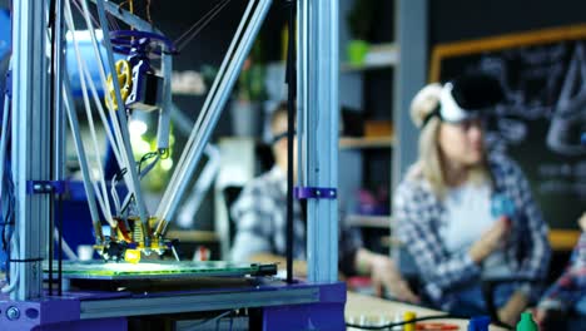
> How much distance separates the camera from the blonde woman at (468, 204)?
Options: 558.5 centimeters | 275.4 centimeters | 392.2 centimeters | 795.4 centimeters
392.2 centimeters
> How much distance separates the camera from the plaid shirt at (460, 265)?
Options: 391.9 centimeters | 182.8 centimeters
391.9 centimeters
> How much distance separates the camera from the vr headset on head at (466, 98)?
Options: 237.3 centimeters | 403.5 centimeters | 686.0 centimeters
403.5 centimeters
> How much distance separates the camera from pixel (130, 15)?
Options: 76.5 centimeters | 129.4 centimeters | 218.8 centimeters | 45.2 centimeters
218.8 centimeters
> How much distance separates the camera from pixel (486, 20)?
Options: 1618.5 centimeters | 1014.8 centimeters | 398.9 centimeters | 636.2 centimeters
398.9 centimeters
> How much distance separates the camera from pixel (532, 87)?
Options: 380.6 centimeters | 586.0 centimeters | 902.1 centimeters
380.6 centimeters
